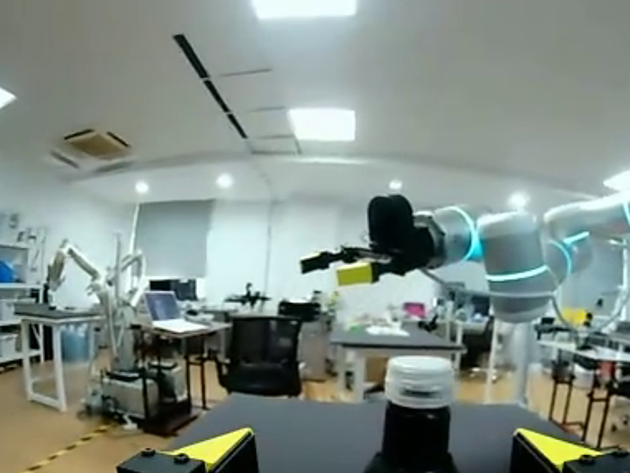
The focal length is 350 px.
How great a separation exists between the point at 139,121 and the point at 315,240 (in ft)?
6.677

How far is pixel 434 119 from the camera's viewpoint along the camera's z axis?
2.170 m

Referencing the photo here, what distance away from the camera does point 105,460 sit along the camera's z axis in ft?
4.241

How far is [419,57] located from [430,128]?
2.420ft

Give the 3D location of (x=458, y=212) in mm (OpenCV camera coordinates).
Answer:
(224, -43, 521)

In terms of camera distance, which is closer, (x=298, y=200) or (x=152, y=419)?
(x=152, y=419)

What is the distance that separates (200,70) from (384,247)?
6.120 feet

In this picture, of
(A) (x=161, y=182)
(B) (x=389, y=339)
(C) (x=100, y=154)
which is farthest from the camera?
(A) (x=161, y=182)

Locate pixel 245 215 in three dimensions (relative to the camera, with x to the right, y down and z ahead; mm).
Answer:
(-711, -224, 3552)

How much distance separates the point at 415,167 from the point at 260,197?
1.581 m

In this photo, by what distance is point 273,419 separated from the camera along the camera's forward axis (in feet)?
1.815

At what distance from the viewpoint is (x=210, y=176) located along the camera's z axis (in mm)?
3125

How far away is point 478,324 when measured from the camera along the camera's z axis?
145.96 inches

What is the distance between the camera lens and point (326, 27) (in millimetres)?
1494

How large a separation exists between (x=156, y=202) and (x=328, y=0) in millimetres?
2851

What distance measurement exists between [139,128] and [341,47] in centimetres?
161.6

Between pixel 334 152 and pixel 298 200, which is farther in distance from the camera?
pixel 298 200

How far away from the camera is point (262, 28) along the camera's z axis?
4.976ft

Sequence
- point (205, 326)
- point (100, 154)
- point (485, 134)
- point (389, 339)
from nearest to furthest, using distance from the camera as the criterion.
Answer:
point (389, 339)
point (205, 326)
point (485, 134)
point (100, 154)

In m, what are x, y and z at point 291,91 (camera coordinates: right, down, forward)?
(-0.168, -0.891, 2.028)

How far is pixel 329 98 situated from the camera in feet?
6.832

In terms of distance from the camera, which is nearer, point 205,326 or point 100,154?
point 205,326

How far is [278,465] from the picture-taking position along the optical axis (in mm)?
386
